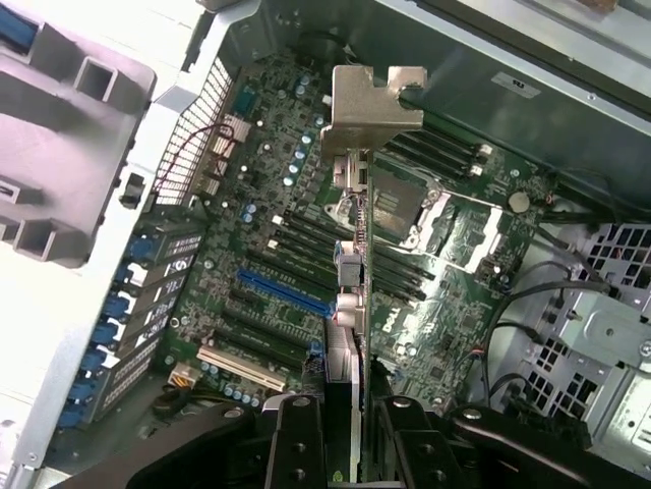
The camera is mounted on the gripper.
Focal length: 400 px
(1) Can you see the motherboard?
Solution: Yes.
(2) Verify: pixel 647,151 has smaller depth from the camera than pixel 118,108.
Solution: Yes.
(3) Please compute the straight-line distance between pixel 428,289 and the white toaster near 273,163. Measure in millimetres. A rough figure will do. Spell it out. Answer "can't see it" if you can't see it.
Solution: can't see it
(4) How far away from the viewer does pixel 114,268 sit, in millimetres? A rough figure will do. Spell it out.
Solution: Two hundred twenty-three millimetres.
